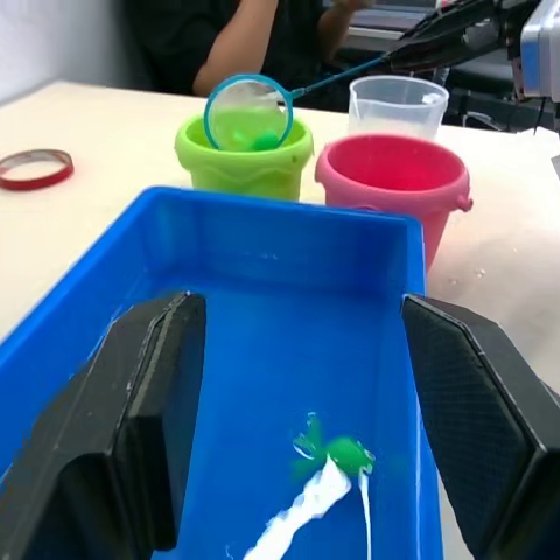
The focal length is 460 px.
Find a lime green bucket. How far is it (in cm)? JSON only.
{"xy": [267, 174], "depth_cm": 32.4}
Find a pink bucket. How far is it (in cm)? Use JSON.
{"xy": [392, 174], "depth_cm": 34.0}
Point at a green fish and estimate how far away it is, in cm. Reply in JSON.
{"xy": [348, 454], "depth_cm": 20.2}
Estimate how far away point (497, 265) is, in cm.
37.0
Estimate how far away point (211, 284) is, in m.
0.320
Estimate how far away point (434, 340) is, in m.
0.081
